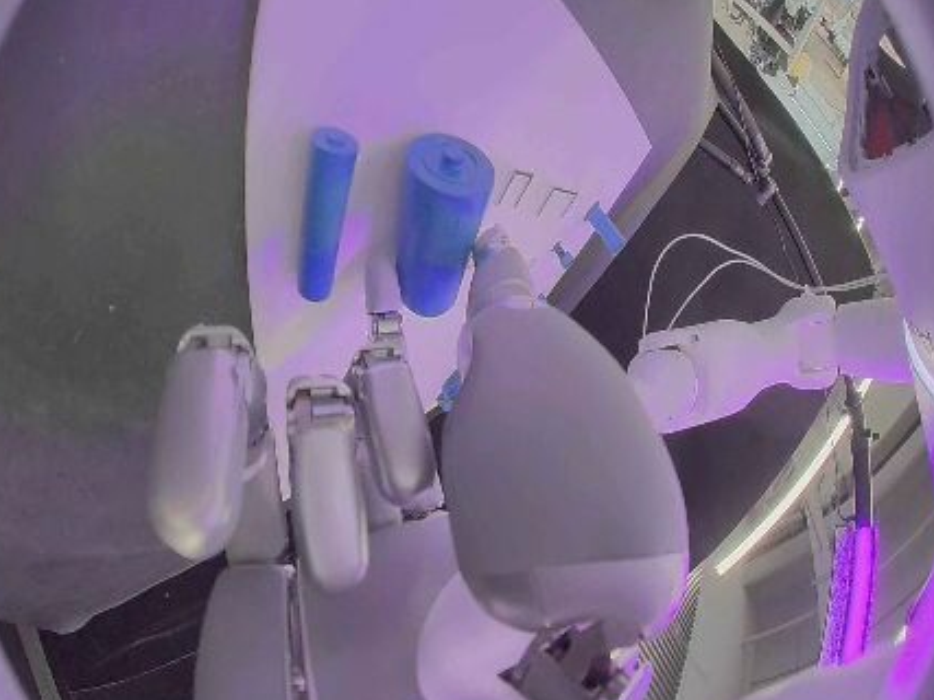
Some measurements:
Can u tell how long the thin rod is -> Best guess, 0.049 m.
What depth does the camera see the thin rod at? -> 0.081 m or so.
